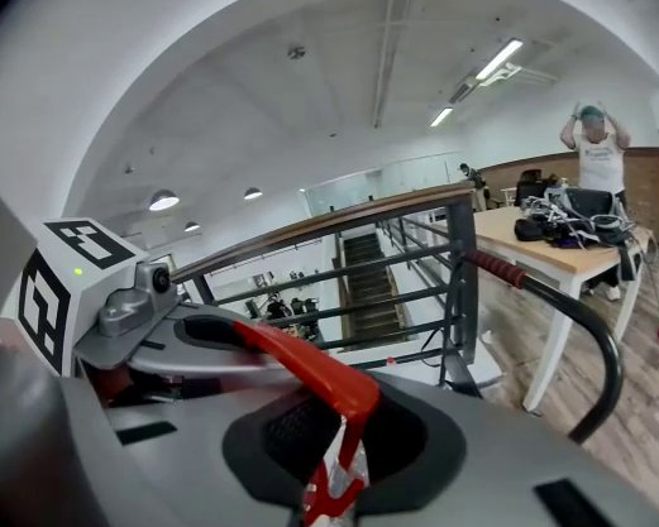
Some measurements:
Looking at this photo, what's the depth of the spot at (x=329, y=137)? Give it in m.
5.40 m.

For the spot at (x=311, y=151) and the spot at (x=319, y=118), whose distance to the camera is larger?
The spot at (x=311, y=151).

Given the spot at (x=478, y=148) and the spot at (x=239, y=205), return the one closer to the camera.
The spot at (x=478, y=148).

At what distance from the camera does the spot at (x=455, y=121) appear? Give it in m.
4.69 m.

